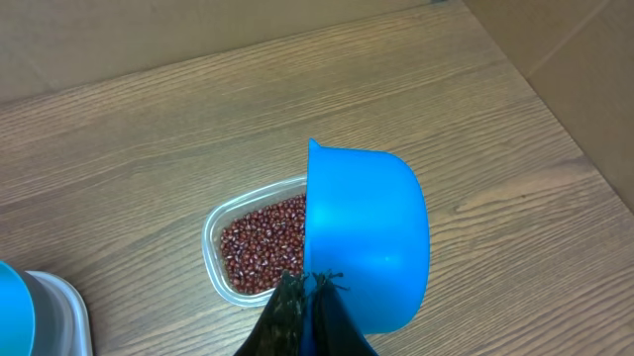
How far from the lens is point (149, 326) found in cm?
36.2

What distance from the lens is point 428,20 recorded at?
596mm

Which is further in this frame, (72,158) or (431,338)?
(72,158)

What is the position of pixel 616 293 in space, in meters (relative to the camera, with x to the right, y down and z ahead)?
(0.400, 0.155, 0.422)

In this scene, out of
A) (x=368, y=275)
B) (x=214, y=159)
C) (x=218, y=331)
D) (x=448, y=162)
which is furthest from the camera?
(x=448, y=162)

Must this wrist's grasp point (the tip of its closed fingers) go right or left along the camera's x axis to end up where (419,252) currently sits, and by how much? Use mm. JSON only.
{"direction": "right", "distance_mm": 28}

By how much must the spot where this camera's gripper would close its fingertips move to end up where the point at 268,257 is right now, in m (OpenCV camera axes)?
(-0.050, 0.055, 0.261)

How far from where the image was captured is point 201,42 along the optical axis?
0.497 metres

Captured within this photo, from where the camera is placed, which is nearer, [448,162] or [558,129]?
[448,162]

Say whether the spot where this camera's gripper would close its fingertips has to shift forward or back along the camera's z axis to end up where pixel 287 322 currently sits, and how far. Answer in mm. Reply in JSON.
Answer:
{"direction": "back", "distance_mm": 30}

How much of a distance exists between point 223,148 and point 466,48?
461mm

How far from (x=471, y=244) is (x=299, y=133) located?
28.5 cm

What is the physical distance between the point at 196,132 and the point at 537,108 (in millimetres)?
552

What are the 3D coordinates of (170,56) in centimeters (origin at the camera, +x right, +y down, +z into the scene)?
(-22.4, -18.7, 49.9)

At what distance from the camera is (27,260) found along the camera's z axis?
1.243 ft

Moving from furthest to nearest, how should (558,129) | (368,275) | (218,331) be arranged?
(558,129), (218,331), (368,275)

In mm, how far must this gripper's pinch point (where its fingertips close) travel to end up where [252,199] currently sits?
280

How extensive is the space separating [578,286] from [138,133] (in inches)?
25.04

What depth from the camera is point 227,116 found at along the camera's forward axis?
0.479 meters

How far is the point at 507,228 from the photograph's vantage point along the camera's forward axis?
44.5 centimetres

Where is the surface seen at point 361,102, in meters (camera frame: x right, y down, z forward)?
(0.074, -0.117, 0.509)

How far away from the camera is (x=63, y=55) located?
43.1cm

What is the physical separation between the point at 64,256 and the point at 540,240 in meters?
0.618

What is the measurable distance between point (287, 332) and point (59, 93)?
573mm

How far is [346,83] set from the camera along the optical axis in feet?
1.710

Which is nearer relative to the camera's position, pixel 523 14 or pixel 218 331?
pixel 218 331

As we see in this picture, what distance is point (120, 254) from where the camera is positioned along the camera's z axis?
390 millimetres
